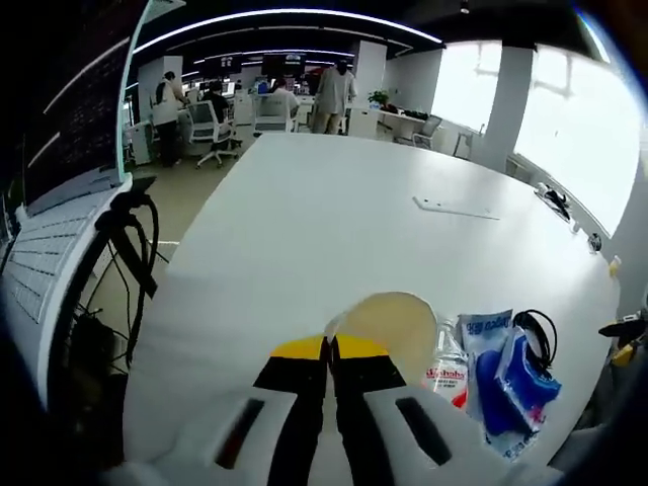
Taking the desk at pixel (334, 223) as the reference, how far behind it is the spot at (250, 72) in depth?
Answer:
Roughly 181.7 cm
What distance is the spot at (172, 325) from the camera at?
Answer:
Roughly 17.7 cm
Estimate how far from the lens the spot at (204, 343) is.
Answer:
Roughly 17.3 cm
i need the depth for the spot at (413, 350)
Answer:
Roughly 10.8 cm
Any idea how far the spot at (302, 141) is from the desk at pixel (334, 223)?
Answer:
Roughly 53.2 cm
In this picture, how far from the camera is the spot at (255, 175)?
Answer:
Roughly 46.8 cm
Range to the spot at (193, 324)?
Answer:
Roughly 18.6 cm
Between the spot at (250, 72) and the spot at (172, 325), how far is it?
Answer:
Roughly 334.3 cm
